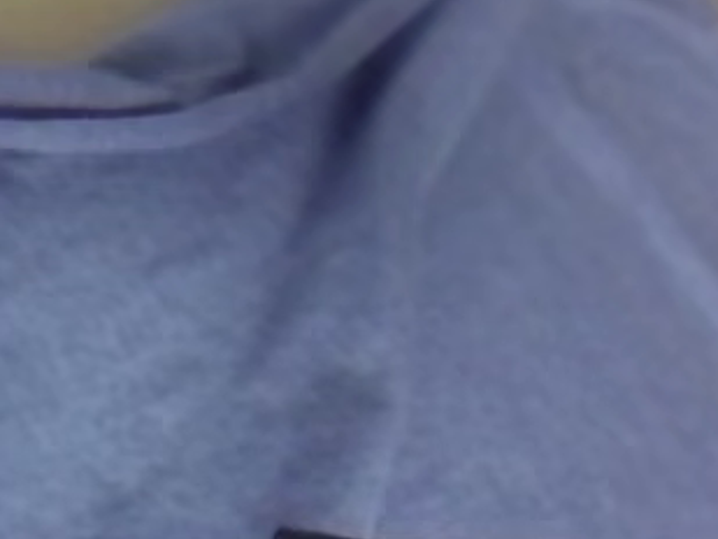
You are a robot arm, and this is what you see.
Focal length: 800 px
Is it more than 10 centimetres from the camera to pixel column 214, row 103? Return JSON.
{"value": true}
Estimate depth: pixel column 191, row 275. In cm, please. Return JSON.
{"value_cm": 20.9}
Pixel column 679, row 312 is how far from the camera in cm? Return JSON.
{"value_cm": 29.2}
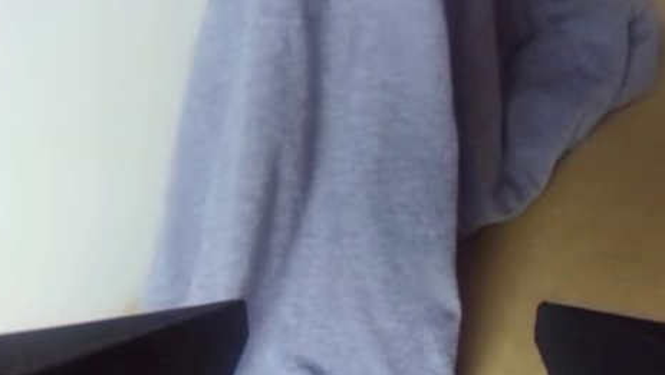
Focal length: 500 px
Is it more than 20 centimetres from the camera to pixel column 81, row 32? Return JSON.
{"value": true}
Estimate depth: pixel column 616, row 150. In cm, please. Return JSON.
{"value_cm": 23.0}
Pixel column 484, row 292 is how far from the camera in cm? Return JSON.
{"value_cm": 21.9}
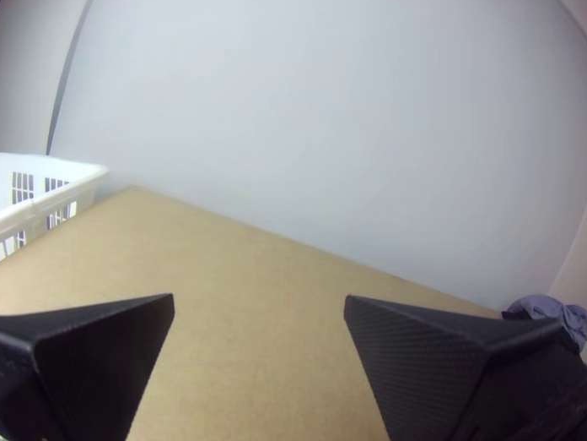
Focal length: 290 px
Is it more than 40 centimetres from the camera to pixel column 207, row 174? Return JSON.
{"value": true}
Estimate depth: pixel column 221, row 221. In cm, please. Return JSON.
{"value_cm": 48.4}
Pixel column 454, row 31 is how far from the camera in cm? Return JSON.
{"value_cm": 55.0}
